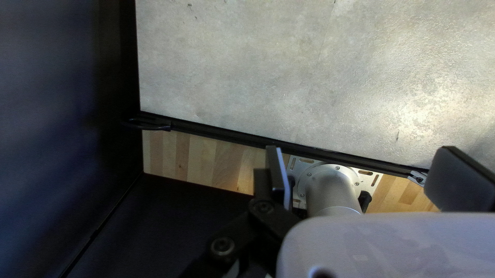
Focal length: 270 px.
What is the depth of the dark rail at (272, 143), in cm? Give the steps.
Real span ≈ 55.1 cm
Endpoints: (124, 116), (410, 170)
Apparent span = √((410 - 124)² + (170 - 116)²) = 291 px
Distance from the camera = focal length · real span / apparent span = 270 · 55.1 / 291 = 51.1 cm
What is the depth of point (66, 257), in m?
0.69
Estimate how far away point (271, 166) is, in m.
0.12
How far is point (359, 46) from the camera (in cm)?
42.3
